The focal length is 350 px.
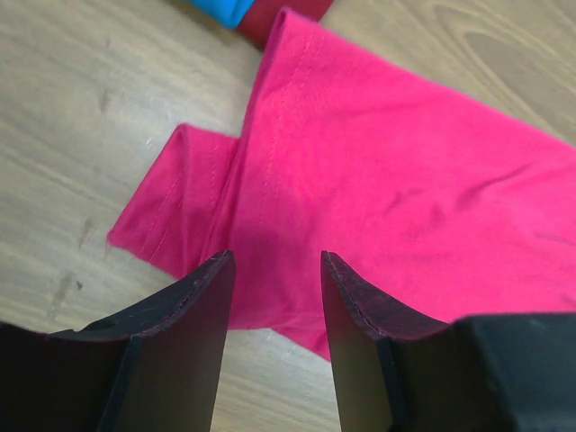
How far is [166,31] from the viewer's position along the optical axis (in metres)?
0.161

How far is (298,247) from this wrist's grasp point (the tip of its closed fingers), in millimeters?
34

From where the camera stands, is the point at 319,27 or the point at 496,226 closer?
the point at 319,27

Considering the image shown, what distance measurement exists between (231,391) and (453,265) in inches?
5.62

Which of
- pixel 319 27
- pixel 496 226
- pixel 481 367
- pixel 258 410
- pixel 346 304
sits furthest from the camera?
pixel 496 226

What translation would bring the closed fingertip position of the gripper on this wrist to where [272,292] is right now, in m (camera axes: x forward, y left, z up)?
(0.026, 0.003, -0.020)

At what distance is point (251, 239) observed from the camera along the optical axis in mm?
174

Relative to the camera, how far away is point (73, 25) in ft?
0.499

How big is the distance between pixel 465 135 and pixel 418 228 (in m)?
0.060

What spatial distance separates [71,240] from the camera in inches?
6.31

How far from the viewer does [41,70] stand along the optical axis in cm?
15.1

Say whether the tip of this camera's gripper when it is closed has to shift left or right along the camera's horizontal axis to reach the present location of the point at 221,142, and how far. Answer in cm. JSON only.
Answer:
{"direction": "left", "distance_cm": 2.7}

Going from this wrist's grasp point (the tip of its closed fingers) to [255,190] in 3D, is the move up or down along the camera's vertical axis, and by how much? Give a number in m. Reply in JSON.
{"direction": "up", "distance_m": 0.031}

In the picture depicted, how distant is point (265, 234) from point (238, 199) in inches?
0.86

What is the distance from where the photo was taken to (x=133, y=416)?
0.064 m

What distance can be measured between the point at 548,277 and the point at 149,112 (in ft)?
0.833

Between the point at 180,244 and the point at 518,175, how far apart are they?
19.8cm

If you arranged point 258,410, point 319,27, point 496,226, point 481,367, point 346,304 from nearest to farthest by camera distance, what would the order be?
point 481,367
point 346,304
point 319,27
point 258,410
point 496,226

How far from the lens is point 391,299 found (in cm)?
9.3

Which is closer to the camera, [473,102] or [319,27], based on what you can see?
[319,27]

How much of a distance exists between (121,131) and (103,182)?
2.5 cm

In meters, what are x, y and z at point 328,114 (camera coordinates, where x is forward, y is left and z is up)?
(0.177, -0.019, 0.054)

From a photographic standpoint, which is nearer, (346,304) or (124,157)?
(346,304)

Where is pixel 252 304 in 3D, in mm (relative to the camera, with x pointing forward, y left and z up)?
(173, 19, -41)

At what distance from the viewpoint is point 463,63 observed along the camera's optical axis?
0.644 ft

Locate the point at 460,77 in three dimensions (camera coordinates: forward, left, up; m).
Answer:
(0.197, -0.096, 0.081)

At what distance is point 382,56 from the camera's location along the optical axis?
0.185 meters
